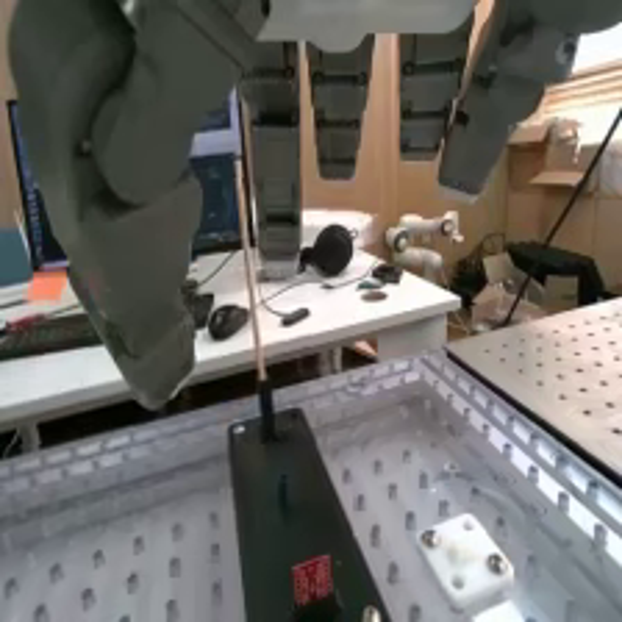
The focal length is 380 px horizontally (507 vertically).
Query: the depth at the spot at pixel 598,248? Roughly is fine.
Result: It's 252 cm away.
Query: Can you estimate how far the spot at pixel 598,248 is from the spot at pixel 565,167? Roughly is fine.
Result: That's roughly 49 cm.
Query: Is the spot at pixel 29,351 less than 33 cm out from the lens? True or false?
Result: false
Query: Which is the far one, the spot at pixel 598,498 or the spot at pixel 356,373?
Result: The spot at pixel 356,373, by depth.
